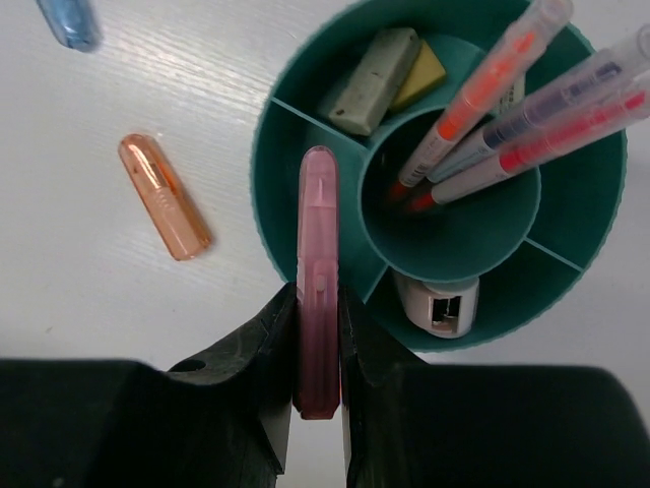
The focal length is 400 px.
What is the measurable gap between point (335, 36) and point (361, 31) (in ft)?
0.052

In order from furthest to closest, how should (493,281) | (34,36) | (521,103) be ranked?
(34,36) → (493,281) → (521,103)

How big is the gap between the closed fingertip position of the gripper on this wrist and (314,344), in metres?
0.034

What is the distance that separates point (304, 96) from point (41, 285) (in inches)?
9.65

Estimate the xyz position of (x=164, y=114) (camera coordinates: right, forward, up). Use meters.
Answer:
(-0.106, 0.247, 0.079)

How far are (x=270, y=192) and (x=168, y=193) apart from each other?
10.6 centimetres

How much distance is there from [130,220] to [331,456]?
23.4 centimetres

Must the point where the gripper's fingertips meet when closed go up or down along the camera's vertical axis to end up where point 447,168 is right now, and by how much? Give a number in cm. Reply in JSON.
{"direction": "up", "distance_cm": 4.6}

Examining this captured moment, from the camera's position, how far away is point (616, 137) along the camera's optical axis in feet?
0.503

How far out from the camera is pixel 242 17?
9.06 inches

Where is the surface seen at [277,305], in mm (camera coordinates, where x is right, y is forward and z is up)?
(-16, 116, -19)

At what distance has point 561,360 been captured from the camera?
282mm

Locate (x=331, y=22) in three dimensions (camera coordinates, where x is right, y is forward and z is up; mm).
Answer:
(-1, 144, 79)

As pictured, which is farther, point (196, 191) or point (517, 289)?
point (196, 191)

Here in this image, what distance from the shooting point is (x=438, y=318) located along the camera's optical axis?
0.183 meters

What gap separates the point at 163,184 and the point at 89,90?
0.239 ft

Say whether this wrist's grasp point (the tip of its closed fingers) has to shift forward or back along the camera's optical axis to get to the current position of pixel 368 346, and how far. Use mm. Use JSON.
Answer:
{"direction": "back", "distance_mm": 63}

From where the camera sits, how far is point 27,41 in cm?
23.9

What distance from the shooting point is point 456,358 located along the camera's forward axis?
0.285 metres

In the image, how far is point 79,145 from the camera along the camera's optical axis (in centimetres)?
25.5

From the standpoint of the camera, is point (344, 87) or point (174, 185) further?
point (174, 185)

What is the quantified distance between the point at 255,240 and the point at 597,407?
0.812 ft

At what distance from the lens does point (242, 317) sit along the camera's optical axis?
0.284 m

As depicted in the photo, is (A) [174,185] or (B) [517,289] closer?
(B) [517,289]

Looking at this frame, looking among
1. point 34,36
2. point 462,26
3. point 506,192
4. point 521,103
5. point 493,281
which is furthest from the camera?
point 34,36

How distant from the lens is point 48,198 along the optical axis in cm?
26.6

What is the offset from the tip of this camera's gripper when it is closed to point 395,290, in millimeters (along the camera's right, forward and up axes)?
(38, 62, -7)
